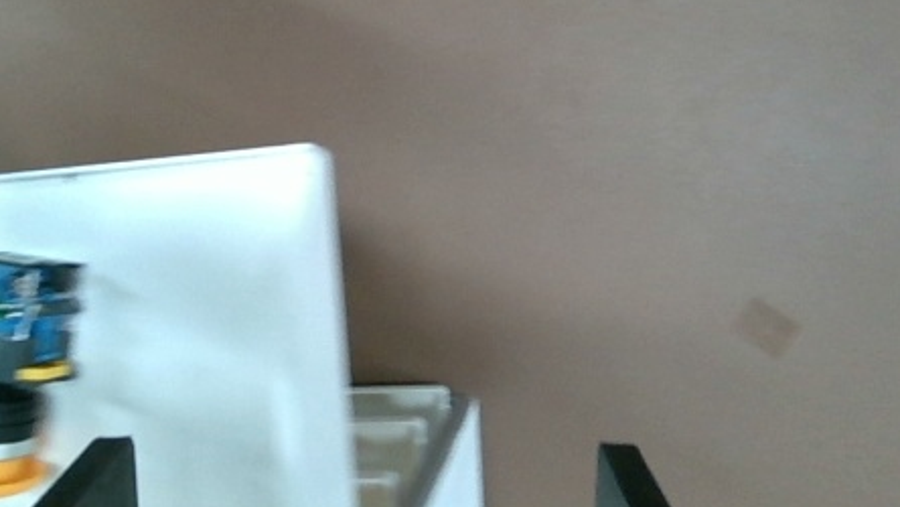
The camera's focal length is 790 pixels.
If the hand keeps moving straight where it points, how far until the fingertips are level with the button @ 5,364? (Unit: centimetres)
9.2 cm
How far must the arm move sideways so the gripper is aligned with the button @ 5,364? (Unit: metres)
left by 0.126 m
